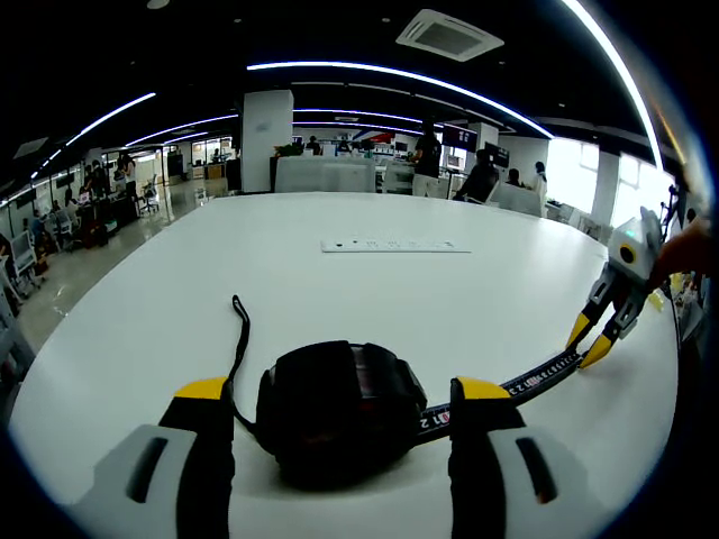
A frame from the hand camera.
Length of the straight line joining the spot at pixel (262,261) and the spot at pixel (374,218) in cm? about 34.0 centimeters
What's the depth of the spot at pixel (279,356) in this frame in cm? about 19.4 centimeters
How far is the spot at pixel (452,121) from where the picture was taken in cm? about 522.9 centimeters
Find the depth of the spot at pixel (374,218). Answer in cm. about 60.0 centimeters
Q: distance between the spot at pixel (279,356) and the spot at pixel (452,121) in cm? about 717.5 centimeters
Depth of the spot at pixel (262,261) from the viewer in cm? about 35.1 centimeters
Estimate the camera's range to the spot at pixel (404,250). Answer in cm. about 41.7 centimeters
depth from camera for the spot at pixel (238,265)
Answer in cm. about 33.5 centimeters
